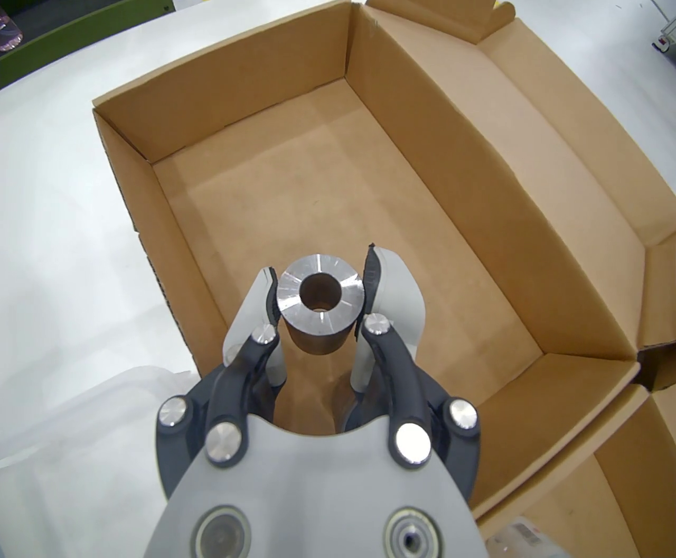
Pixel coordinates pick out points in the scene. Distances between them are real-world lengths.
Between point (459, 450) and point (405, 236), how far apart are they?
165 mm

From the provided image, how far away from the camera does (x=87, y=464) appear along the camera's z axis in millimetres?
163

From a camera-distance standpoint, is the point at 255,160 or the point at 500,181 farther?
the point at 255,160

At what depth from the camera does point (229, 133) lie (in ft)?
0.75

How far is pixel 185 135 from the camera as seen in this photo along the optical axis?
0.21 metres

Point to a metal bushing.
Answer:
(322, 312)

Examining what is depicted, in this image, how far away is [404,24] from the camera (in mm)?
201

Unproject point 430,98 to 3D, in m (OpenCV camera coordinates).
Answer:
(0.072, -0.119, 0.173)

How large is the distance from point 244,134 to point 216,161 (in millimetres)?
37

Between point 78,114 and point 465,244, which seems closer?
point 465,244

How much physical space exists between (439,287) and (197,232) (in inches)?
7.81

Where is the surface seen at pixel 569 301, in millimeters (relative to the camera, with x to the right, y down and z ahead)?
(152, 22, 150)

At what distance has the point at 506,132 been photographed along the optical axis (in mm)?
172

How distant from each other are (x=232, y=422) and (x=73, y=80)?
0.40 m

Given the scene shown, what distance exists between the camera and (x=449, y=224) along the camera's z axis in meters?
0.21

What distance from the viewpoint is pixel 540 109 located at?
0.855 ft

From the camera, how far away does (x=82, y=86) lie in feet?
0.82

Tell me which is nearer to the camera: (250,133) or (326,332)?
(326,332)
